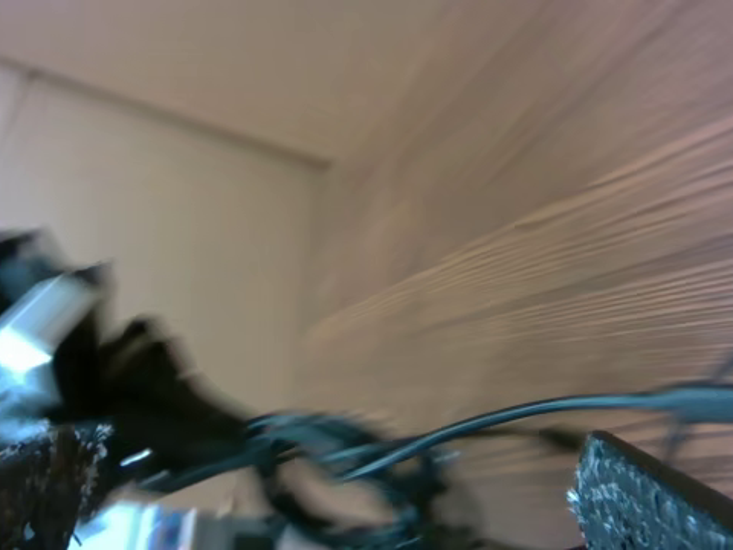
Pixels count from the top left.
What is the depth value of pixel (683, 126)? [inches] 12.2 inches.
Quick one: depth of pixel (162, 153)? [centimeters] 101.4 centimeters.
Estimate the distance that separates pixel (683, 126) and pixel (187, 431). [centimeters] 33.4 centimeters.
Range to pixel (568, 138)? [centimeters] 40.3 centimeters.
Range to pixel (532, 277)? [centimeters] 41.1 centimeters.
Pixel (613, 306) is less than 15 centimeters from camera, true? No.
